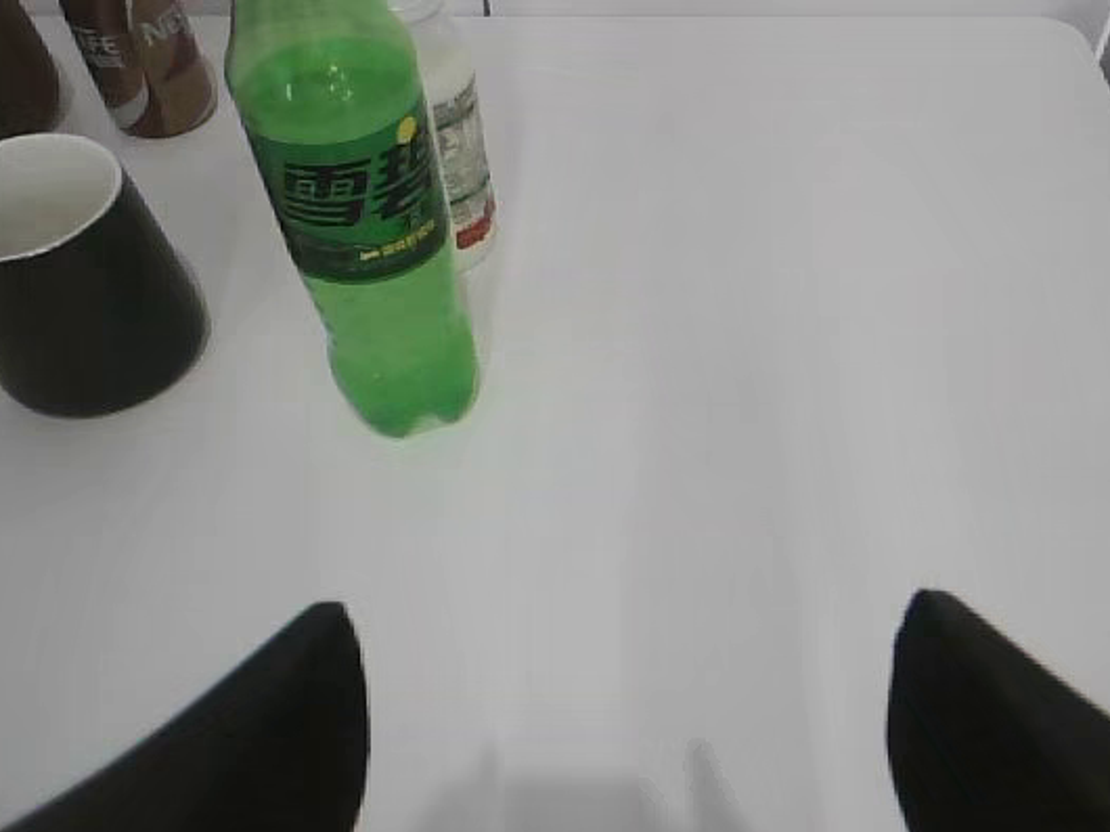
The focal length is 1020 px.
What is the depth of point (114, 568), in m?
0.390
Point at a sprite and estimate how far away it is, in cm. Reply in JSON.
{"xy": [319, 72], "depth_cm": 30.2}
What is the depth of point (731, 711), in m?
0.350
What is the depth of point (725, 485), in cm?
40.7
